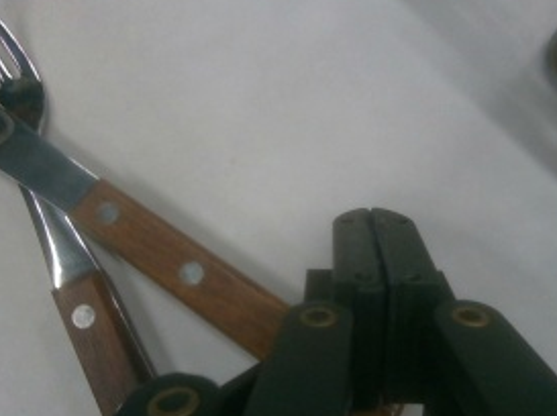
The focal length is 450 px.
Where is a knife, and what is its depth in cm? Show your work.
Location: (190, 272)
Opposite edges: (70, 215), (97, 177)
Size in pixels = √((97 − 70)² + (215 − 177)²) = 47 px
Actual size ≈ 1.2 cm
Depth = focal length × actual size ÷ size in pixels = 450 × 1.2 ÷ 47 = 11.5 cm
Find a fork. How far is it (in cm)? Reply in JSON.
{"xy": [119, 370], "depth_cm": 11.1}
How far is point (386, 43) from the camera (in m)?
0.134
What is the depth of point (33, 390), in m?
0.118
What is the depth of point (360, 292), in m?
0.075
